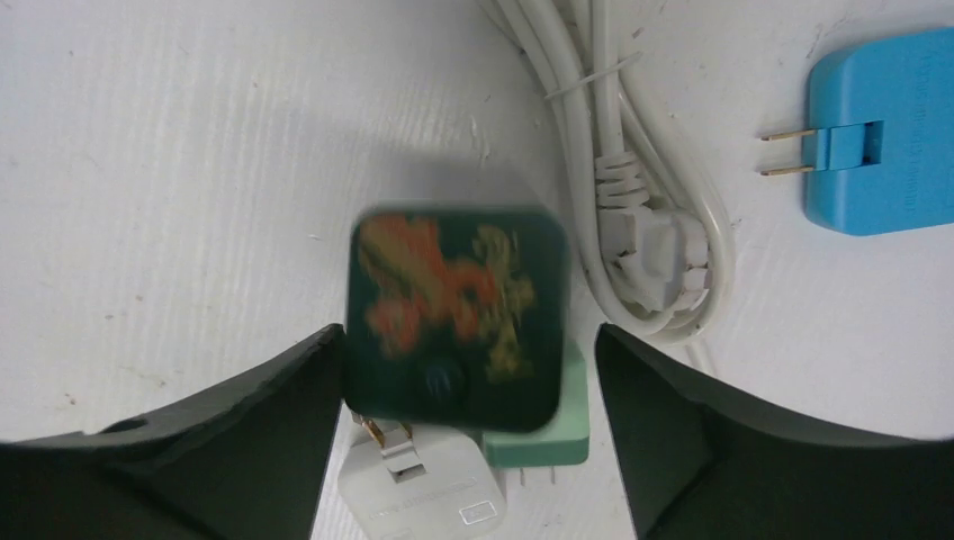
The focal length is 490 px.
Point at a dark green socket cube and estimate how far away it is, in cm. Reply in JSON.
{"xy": [458, 270], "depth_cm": 12.0}
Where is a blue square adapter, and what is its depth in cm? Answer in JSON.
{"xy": [879, 134], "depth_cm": 16.0}
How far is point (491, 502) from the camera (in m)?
0.205
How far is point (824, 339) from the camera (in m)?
0.198
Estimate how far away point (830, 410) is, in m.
0.207
